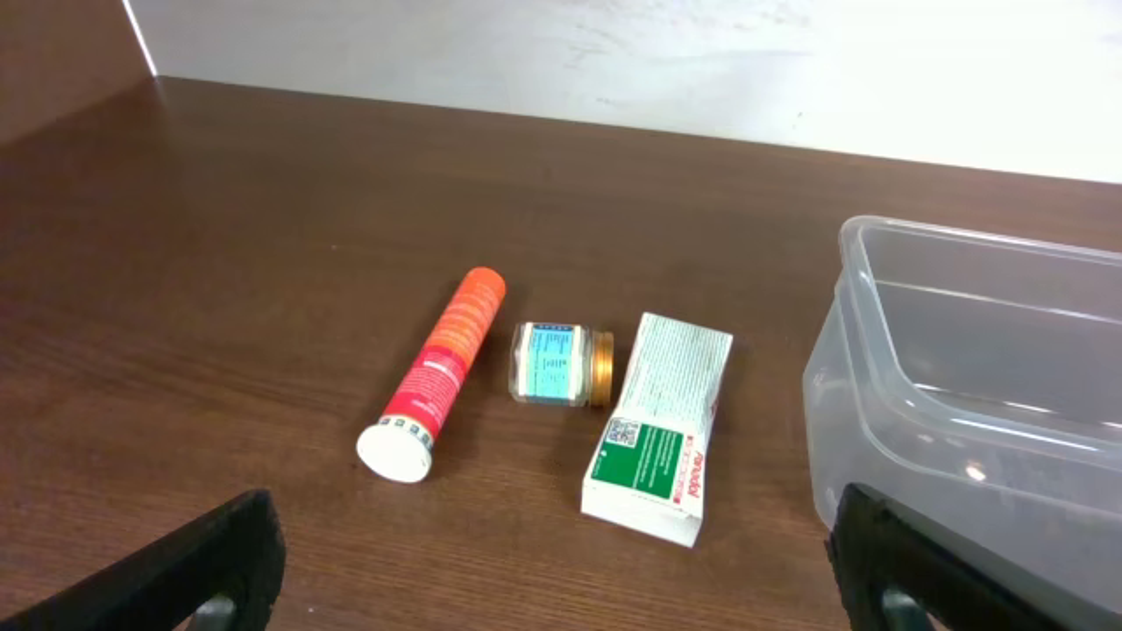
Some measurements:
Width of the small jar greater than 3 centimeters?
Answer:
yes
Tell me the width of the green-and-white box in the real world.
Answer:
4 centimeters
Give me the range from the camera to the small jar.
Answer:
28 centimeters
